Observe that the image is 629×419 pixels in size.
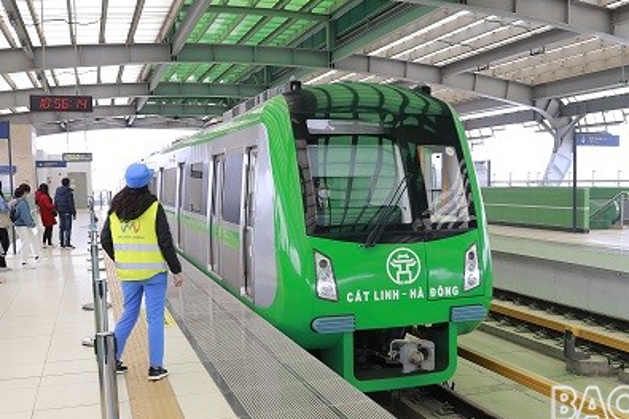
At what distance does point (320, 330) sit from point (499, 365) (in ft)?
7.49

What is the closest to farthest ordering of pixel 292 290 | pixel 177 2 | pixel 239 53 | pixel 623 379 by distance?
pixel 292 290 → pixel 623 379 → pixel 177 2 → pixel 239 53

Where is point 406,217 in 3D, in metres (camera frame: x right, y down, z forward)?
(0.83, 0.07, 6.38)

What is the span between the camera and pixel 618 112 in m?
27.6

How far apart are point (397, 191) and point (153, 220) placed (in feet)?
7.44

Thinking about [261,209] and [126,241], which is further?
[261,209]

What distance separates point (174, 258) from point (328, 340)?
5.44 feet

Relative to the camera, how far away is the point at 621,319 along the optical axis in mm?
10980

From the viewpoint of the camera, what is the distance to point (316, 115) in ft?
21.7

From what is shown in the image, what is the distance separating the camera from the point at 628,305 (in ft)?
37.2

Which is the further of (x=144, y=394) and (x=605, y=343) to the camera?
(x=605, y=343)

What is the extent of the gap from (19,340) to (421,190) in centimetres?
429

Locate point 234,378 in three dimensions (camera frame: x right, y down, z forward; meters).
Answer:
(-0.59, 1.26, 5.34)

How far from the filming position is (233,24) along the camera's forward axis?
20172 mm

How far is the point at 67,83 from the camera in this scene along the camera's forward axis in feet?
92.1

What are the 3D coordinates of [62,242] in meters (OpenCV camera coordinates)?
(-6.07, 0.83, 17.82)

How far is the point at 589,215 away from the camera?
59.9 ft

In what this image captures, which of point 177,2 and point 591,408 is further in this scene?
point 177,2

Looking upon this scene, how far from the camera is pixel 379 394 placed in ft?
24.6

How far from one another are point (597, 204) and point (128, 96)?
17827 mm

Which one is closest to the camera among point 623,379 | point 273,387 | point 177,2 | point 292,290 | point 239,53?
point 273,387

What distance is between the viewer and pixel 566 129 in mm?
28444

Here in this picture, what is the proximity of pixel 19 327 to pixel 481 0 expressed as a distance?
35.8ft
